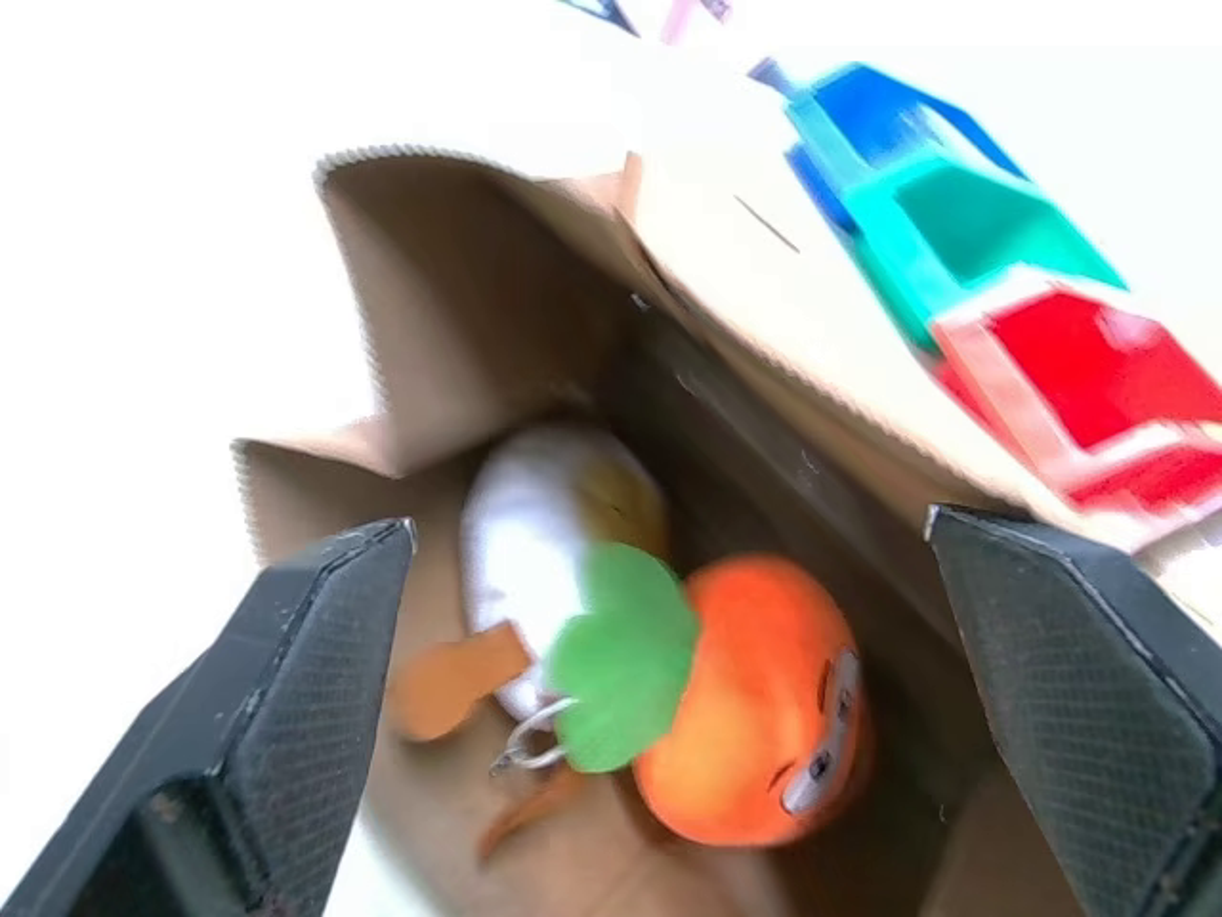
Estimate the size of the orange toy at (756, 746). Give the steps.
Actual span ≈ 6.4 cm
Edge pixels: (728, 844), (807, 575)
Apparent span = √((807 - 728)² + (844 - 575)²) = 280 px
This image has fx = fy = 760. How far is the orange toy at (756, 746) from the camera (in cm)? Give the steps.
Depth = focal length · actual span / apparent span = 760 · 6.4 / 280 = 17.4 cm
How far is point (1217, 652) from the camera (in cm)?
6.2
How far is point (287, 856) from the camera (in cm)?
6.5
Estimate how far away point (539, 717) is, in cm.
16.8
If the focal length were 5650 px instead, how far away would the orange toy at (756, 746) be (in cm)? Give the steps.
Depth = focal length · actual span / apparent span = 5650 · 6.4 / 280 = 129.1 cm
